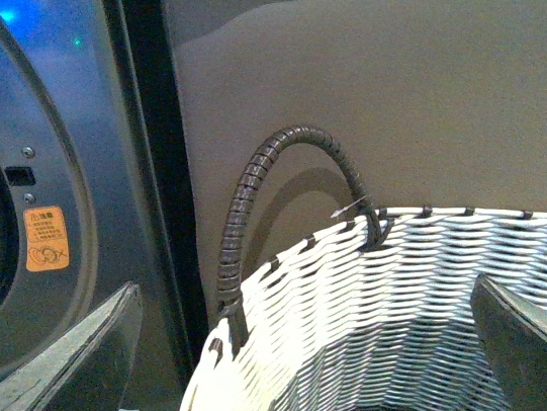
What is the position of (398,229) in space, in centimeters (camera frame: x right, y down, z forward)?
(9.5, 1.8, 30.7)

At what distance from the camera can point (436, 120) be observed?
28.3 centimetres

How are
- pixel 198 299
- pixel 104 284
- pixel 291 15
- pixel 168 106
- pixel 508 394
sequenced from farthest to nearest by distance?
pixel 198 299 → pixel 104 284 → pixel 168 106 → pixel 291 15 → pixel 508 394

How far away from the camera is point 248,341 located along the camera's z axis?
0.765 ft

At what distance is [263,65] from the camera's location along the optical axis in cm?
26.6

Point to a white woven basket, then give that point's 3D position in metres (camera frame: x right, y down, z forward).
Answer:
(393,295), at (0.101, 0.075, 0.342)

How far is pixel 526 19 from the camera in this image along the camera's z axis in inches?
9.90

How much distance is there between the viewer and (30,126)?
26.6 cm

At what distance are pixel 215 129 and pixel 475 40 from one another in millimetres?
181

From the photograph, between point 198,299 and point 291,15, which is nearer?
point 291,15

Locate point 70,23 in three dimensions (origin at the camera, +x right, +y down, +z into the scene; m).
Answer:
(-0.121, -0.109, 0.234)

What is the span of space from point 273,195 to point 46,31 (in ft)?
0.616

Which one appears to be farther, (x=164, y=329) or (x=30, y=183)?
(x=164, y=329)

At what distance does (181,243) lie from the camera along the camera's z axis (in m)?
0.349

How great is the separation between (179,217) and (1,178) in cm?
13.5

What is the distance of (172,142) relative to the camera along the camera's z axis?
302 mm

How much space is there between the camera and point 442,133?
0.287 m

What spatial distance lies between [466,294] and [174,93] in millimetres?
288
